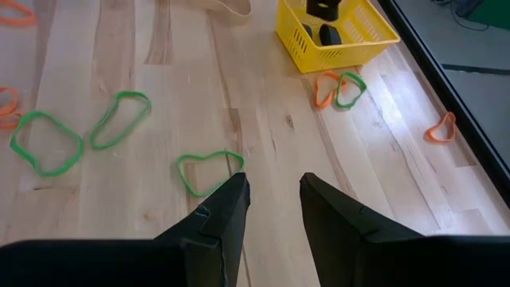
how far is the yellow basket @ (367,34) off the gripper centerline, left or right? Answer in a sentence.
The sideways correction needed to align the end effector with the yellow basket @ (367,34) is 16 cm to the right.
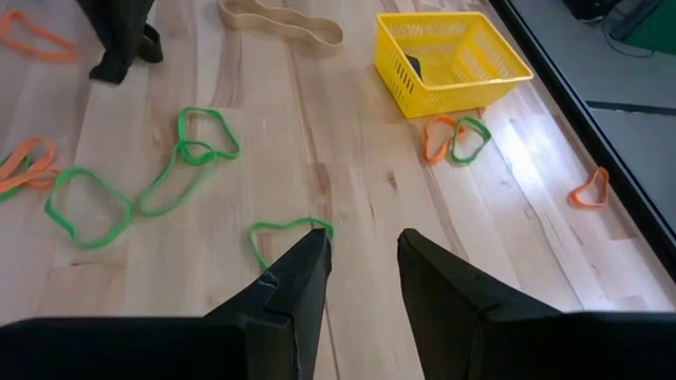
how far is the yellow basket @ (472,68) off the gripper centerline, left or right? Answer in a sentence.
The sideways correction needed to align the end effector with the yellow basket @ (472,68) is 16 cm to the right.
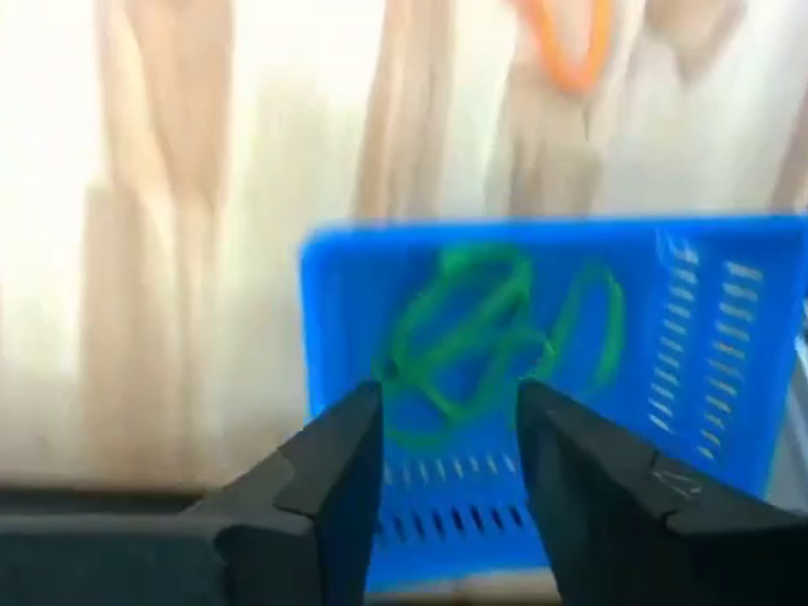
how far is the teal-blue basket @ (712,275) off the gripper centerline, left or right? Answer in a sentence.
The sideways correction needed to align the end effector with the teal-blue basket @ (712,275) is 10 cm to the right.
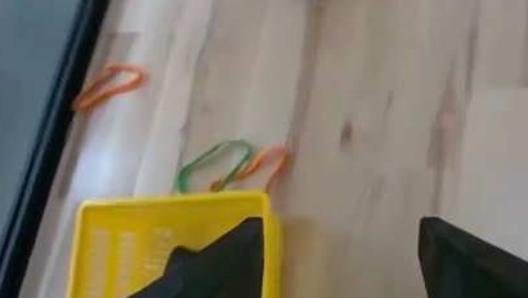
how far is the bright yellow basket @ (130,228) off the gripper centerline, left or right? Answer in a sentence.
The sideways correction needed to align the end effector with the bright yellow basket @ (130,228) is 15 cm to the left.
